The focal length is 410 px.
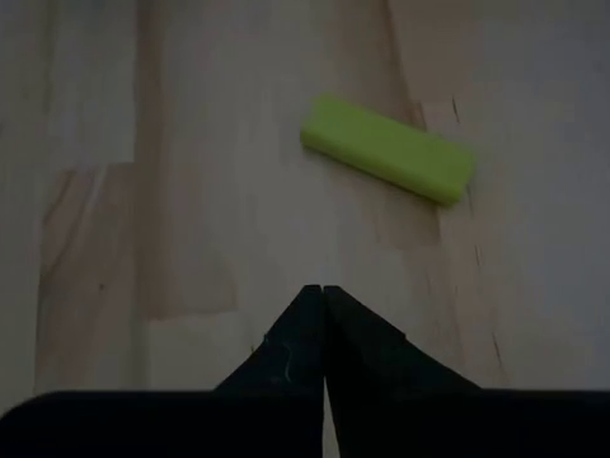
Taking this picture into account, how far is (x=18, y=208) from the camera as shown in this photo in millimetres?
193

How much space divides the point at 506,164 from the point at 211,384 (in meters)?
0.16

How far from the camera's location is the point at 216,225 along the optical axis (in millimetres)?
188

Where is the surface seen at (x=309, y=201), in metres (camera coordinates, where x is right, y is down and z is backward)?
(0.002, -0.013, -0.191)

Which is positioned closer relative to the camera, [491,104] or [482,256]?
[482,256]

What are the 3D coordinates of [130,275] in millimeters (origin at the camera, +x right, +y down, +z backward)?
(-80, 21, -183)

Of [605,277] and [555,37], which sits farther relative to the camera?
[555,37]

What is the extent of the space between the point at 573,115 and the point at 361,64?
0.338 feet

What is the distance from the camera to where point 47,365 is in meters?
0.17

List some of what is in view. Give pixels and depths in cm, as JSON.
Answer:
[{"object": "yellow-green block", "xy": [388, 150], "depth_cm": 18.3}]

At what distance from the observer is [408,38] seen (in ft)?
0.70

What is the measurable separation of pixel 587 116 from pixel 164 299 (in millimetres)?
214

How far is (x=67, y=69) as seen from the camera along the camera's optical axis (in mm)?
215

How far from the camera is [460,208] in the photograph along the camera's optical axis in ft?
0.62

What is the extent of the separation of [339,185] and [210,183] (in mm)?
61

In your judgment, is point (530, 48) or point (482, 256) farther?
point (530, 48)

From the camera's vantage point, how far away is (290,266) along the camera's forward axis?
18.2cm

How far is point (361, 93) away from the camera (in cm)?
20.6
